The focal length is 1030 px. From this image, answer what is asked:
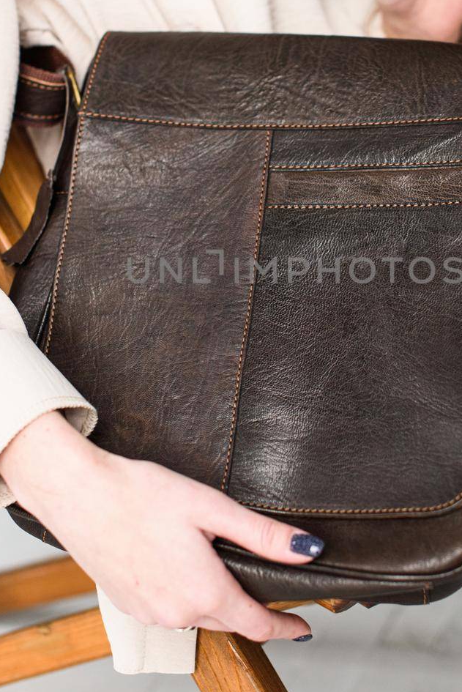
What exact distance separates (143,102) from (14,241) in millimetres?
161

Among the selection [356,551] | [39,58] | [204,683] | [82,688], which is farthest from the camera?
[82,688]

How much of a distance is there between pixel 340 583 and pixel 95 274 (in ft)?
0.88

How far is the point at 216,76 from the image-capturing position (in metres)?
0.74

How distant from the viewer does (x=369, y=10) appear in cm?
107

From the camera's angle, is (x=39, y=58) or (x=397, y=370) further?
(x=39, y=58)

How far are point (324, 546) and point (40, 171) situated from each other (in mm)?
429

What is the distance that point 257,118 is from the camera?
0.72 metres

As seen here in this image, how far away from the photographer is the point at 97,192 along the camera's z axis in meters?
0.73

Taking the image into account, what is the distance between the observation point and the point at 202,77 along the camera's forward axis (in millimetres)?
742

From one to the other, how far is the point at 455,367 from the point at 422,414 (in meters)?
0.04

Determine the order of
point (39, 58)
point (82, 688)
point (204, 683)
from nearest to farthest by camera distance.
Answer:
point (204, 683)
point (39, 58)
point (82, 688)

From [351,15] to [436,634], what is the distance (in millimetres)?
762

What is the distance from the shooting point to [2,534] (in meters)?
1.66

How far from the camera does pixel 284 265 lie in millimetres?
684

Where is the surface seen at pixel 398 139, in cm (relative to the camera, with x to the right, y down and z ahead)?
(11, -14, 69)

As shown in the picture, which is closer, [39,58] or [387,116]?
[387,116]

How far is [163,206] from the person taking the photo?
718 mm

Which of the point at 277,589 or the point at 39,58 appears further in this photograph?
the point at 39,58

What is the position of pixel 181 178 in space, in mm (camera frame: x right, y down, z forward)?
(-35, -118, 721)

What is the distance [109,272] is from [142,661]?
27cm

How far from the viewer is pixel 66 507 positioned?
61 cm

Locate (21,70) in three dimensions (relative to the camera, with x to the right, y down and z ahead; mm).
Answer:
(-165, -217, 805)
